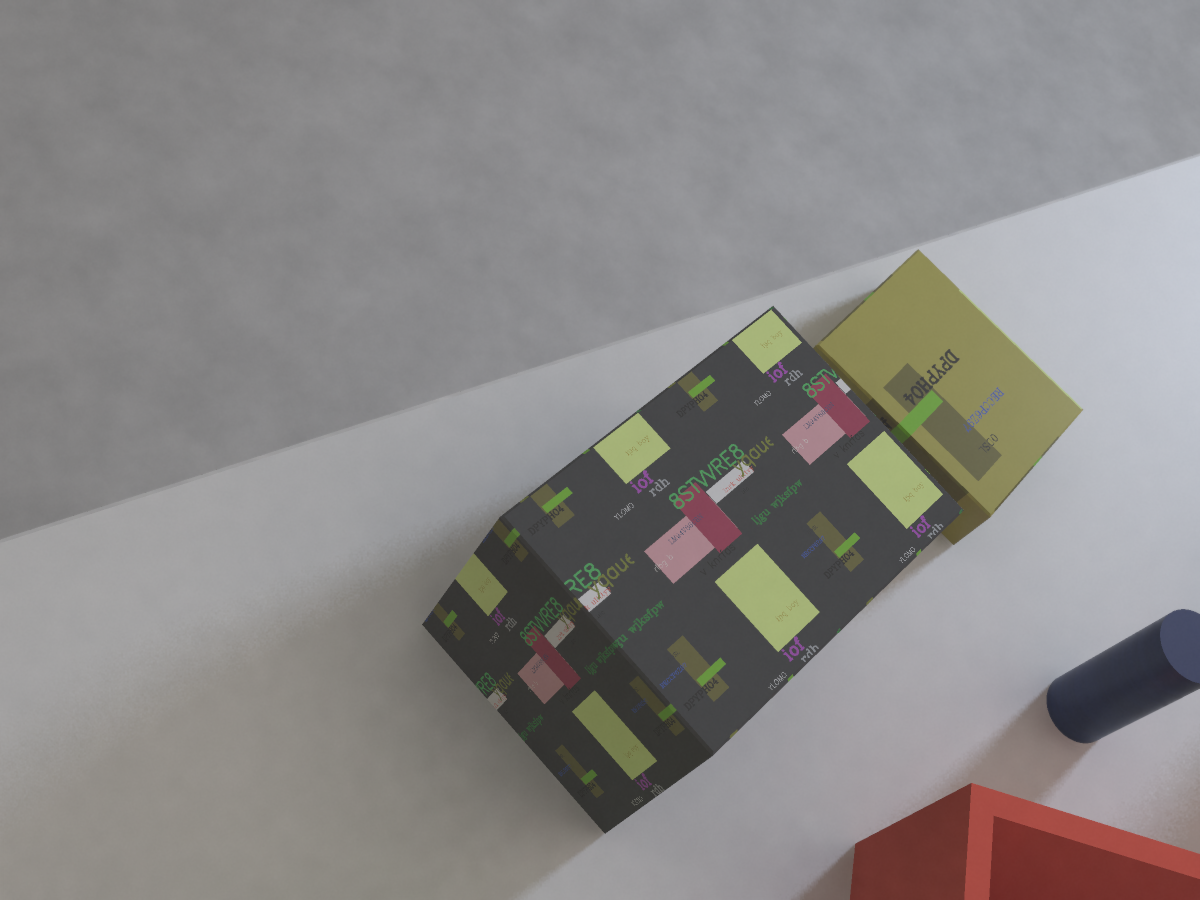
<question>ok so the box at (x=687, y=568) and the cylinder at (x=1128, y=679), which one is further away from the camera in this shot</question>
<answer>cylinder</answer>
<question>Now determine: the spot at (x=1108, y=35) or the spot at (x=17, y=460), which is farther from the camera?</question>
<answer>spot at (x=1108, y=35)</answer>
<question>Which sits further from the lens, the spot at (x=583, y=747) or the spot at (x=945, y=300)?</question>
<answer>spot at (x=945, y=300)</answer>
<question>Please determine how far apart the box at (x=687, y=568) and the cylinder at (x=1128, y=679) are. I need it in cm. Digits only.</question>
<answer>18.6</answer>
